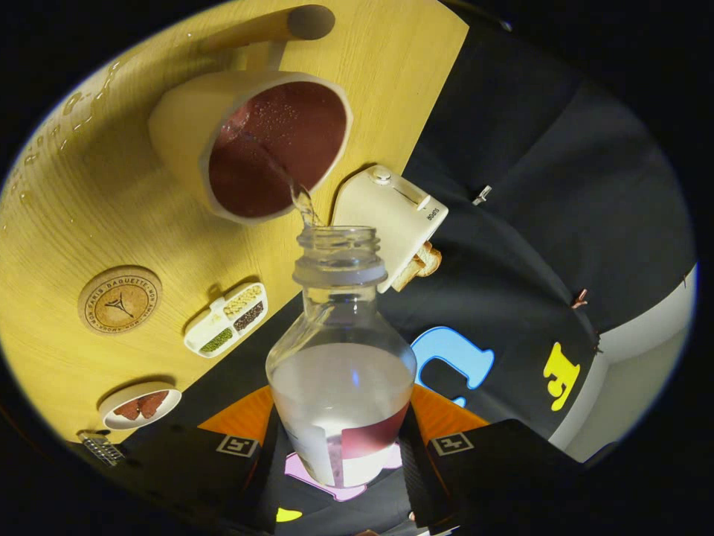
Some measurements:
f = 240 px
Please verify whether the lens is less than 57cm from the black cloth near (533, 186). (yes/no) no
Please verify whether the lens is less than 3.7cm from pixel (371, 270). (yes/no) no
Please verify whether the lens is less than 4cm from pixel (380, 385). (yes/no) no
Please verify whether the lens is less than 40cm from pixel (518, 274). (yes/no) no
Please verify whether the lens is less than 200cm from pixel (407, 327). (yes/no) yes
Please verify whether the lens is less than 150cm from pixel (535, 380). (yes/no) yes
